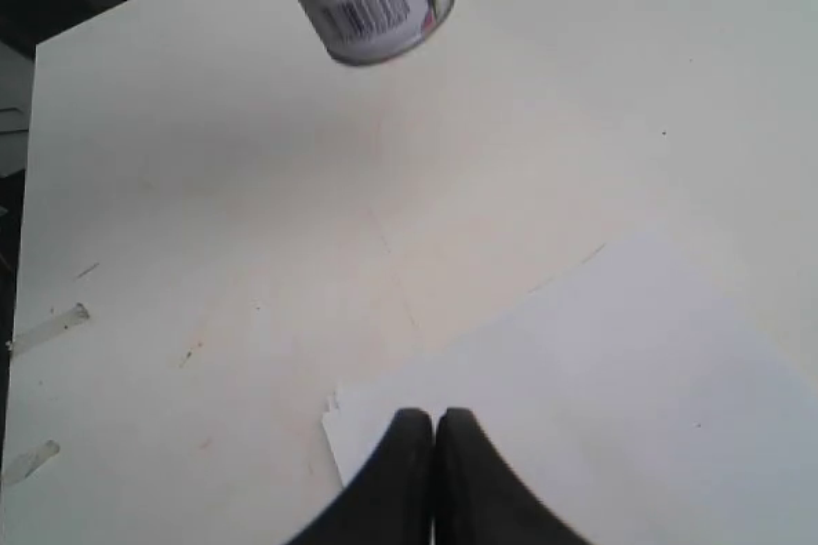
1. How far should I advance the hand so its fingertips are level with the can?
A: 16 cm
B: 26 cm
B
2. Would the hand remain short of the paper @ (650, 417) following a 8 cm forward move along its axis?
A: Yes
B: No
A
3. What's the horizontal offset of the paper @ (650, 417) from the tool tip in this view?
A: left by 11 cm
B: right by 11 cm
B
4. which way to nudge the arm for the can, left or right
A: right
B: left
B
